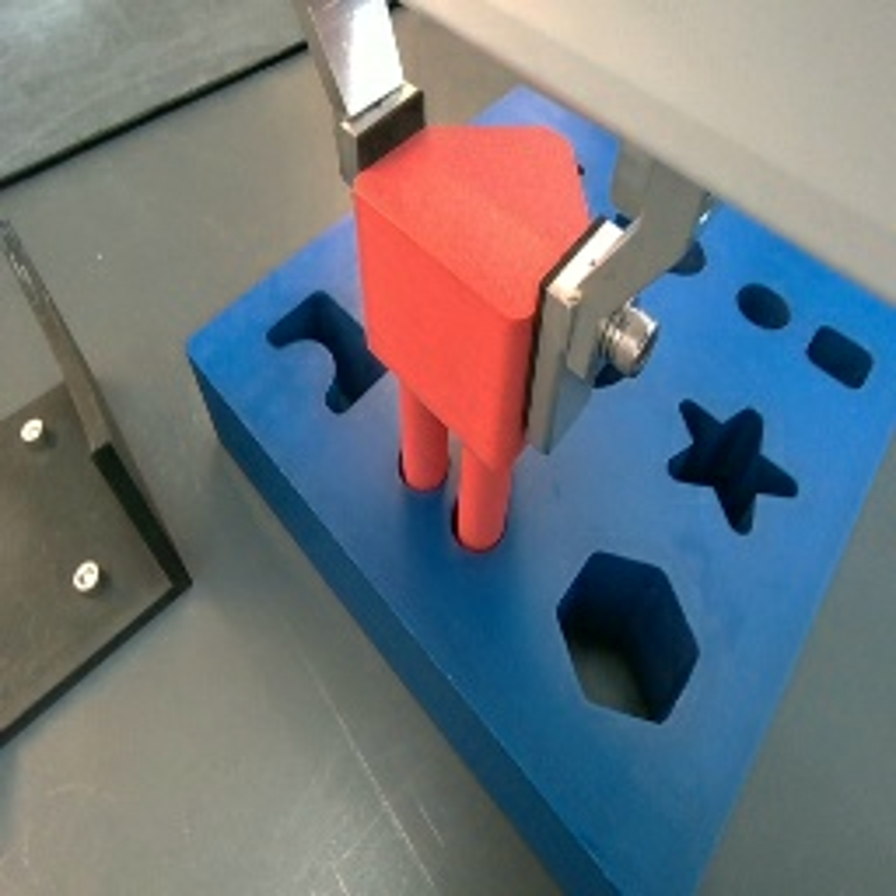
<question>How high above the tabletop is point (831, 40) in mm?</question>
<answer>183</answer>
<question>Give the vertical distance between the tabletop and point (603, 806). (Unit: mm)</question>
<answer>50</answer>
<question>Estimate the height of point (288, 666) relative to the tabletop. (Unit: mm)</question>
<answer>0</answer>
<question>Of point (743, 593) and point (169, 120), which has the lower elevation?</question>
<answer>point (169, 120)</answer>
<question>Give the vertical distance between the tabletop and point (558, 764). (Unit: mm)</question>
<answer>50</answer>
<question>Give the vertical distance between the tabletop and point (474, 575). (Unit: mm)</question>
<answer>49</answer>
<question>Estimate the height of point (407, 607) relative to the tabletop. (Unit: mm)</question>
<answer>49</answer>
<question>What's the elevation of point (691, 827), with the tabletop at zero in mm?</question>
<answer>50</answer>
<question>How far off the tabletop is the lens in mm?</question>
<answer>208</answer>
